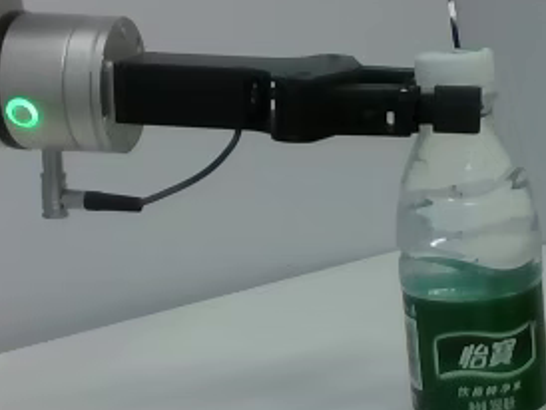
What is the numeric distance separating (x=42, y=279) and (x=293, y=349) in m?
0.22

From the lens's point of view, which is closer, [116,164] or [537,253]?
[537,253]

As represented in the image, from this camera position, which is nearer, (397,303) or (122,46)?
(122,46)

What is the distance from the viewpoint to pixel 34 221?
856 mm

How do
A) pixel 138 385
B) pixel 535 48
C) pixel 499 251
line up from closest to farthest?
pixel 499 251, pixel 138 385, pixel 535 48

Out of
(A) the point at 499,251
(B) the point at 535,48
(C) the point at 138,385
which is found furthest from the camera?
(B) the point at 535,48

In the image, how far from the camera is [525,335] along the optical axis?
48.2 centimetres

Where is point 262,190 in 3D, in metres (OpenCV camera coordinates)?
(-0.008, -0.011, 0.899)

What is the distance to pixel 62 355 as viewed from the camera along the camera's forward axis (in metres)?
0.80

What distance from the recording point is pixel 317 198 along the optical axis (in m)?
0.91

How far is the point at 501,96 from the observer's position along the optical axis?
884 millimetres

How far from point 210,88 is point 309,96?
40mm

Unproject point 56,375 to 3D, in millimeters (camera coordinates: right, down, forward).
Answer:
(-132, 106, 759)

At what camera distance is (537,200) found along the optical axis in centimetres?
86.7

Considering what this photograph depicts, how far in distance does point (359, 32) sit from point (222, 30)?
0.10 meters

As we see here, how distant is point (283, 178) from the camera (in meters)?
0.90

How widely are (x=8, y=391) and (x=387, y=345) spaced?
0.23 m

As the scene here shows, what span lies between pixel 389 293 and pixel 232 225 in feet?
0.47

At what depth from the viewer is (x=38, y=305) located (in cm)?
86.4

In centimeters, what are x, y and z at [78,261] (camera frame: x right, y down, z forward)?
(-13.6, 4.0, 86.9)

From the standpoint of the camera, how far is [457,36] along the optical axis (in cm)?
92.2

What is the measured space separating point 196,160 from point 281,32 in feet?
0.37

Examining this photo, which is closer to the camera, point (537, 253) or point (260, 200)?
point (537, 253)
